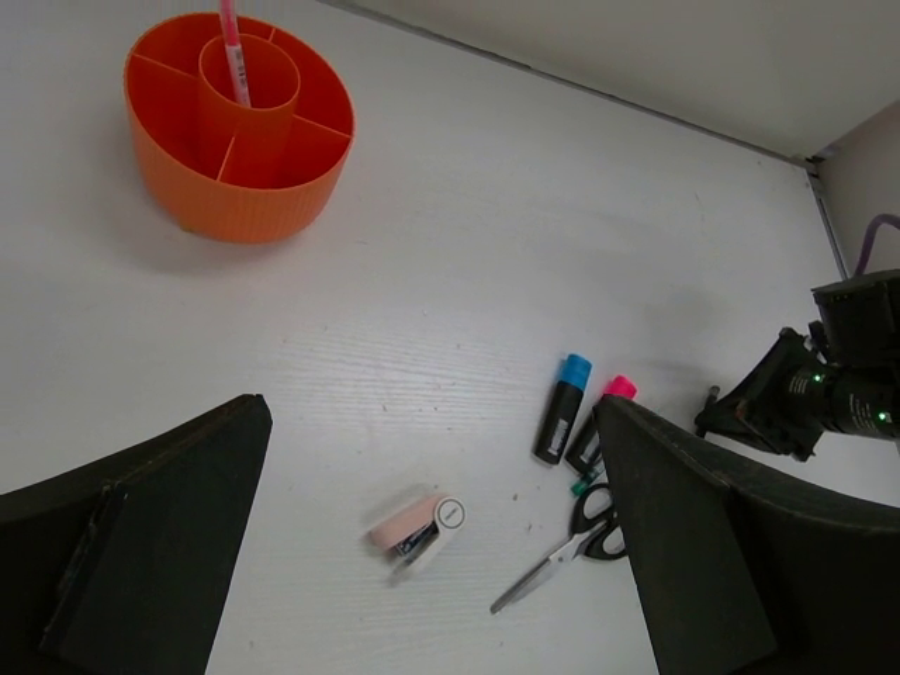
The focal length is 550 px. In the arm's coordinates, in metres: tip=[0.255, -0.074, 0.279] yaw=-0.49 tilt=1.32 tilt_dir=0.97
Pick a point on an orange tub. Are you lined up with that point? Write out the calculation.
Orange tub: at (245, 155)
Spot straight below the gripper: (292, 512)
Error right in the image ≈ -0.067 m
Error up in the image ≈ 0.224 m
Image right, in the arm's axes = (cos(yaw), sin(yaw)) = (cos(-0.49), sin(-0.49)) = (0.882, -0.471)
Image up, in the arm's axes = (-sin(yaw), cos(yaw)) = (0.471, 0.882)
Move = error right × image right + error up × image up = -0.067 × (0.882, -0.471) + 0.224 × (0.471, 0.882) = (0.046, 0.229) m
New position = tip + move = (0.255, -0.074) + (0.046, 0.229) = (0.301, 0.155) m
Length of the move = √(0.046² + 0.229²) = 0.234 m
Lined up (within 0.02 m)? 0.234 ≥ 0.02, so no
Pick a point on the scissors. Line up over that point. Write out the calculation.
Scissors: at (588, 530)
Spot straight below the gripper: (292, 512)
Error right in the image ≈ 0.246 m
Error up in the image ≈ -0.006 m
Image right, in the arm's axes = (cos(yaw), sin(yaw)) = (cos(-0.49), sin(-0.49)) = (0.882, -0.471)
Image up, in the arm's axes = (-sin(yaw), cos(yaw)) = (0.471, 0.882)
Move = error right × image right + error up × image up = 0.246 × (0.882, -0.471) + (-0.006) × (0.471, 0.882) = (0.214, -0.121) m
New position = tip + move = (0.255, -0.074) + (0.214, -0.121) = (0.469, -0.195) m
Length of the move = √(0.214² + (-0.121)²) = 0.246 m
Already lined up (within 0.02 m)? 0.246 ≥ 0.02, so no
